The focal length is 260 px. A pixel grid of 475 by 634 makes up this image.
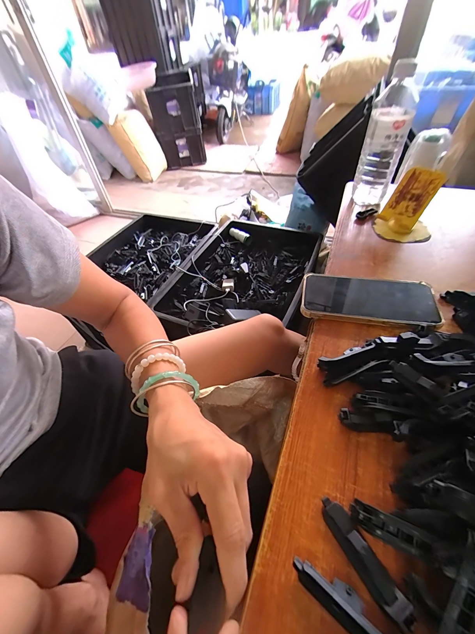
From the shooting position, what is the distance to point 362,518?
192 millimetres

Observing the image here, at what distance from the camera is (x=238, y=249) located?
1.040m

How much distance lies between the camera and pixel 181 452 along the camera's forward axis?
6.64 inches

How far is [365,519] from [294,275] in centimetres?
77.8

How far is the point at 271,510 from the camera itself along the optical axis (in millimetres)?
211

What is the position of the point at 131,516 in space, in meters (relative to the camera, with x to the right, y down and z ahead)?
(-0.159, 0.298, 0.384)

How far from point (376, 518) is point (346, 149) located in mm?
931

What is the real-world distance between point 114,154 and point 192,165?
0.698m

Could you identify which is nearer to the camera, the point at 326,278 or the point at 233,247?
the point at 326,278

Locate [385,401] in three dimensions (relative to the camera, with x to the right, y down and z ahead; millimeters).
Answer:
(144, 82, 249)

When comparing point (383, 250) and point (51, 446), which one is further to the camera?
point (383, 250)

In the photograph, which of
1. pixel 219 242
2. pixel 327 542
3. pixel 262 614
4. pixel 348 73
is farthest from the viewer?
pixel 348 73

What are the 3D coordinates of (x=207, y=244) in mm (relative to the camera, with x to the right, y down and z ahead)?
(-122, -291, 1036)

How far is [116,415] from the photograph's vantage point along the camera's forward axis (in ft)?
1.249

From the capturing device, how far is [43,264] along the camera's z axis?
0.221m

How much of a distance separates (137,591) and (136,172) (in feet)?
8.998

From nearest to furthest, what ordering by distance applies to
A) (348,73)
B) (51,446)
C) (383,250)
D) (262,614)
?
(262,614), (51,446), (383,250), (348,73)

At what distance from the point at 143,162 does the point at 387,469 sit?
2664mm

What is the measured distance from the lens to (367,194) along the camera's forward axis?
54.6 centimetres

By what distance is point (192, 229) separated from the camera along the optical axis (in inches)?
44.16

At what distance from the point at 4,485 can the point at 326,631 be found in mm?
290

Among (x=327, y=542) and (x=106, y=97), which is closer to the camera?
(x=327, y=542)

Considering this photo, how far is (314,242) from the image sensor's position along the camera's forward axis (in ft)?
3.280
